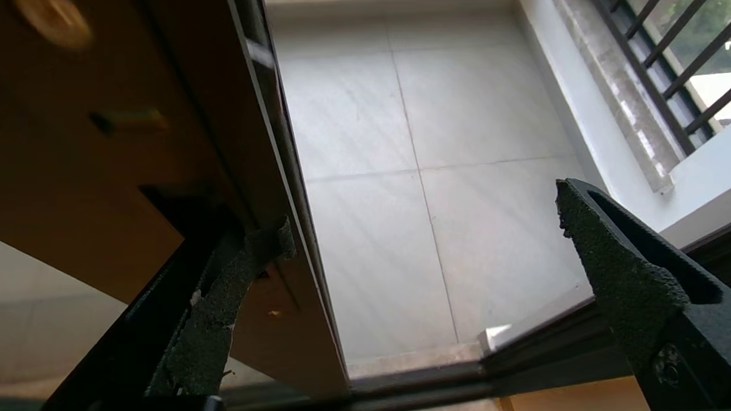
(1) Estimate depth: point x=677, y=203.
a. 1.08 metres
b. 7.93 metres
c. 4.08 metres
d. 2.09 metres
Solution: a
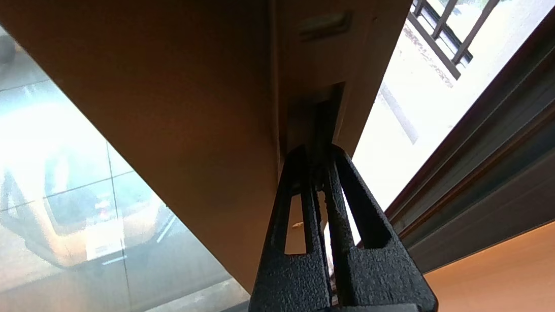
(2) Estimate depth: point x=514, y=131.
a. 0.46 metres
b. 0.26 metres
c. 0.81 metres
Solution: b
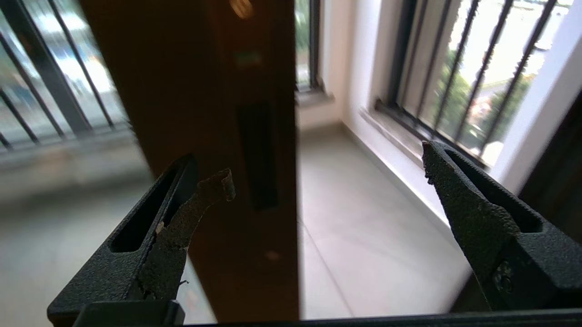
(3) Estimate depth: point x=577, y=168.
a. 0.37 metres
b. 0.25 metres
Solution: a
